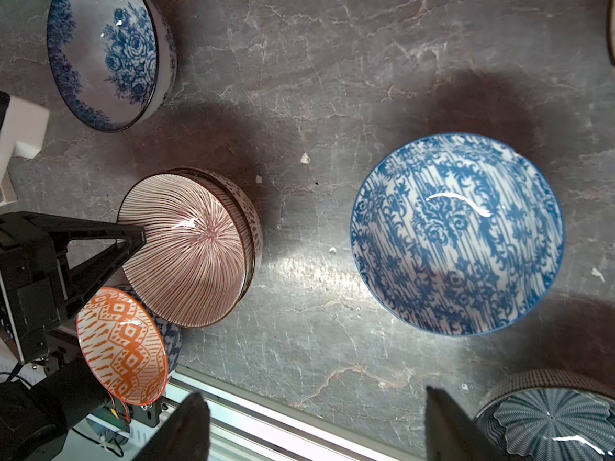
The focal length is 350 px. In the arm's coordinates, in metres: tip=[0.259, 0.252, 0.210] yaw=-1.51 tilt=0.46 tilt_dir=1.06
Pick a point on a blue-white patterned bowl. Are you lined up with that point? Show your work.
Blue-white patterned bowl: pixel (455, 230)
Spot straight below the gripper: (409, 233)
Offset right in the image ~ 0.030 m
Offset up in the image ~ 0.005 m
Image right, in the arm's axes = (cos(yaw), sin(yaw)) = (cos(-1.51), sin(-1.51)) = (0.061, -0.998)
Image up, in the arm's axes = (-sin(yaw), cos(yaw)) = (0.998, 0.061)
Move = offset right * image right + offset up * image up = 0.030 * (0.061, -0.998) + 0.005 * (0.998, 0.061) = (0.007, -0.030) m
New position = tip + move = (0.259, 0.252) + (0.007, -0.030) = (0.266, 0.222) m
Distance to move = sqrt(0.007**2 + (-0.030)**2) = 0.031 m
Lined up (within 0.02 m)? 0.031 >= 0.02, so no
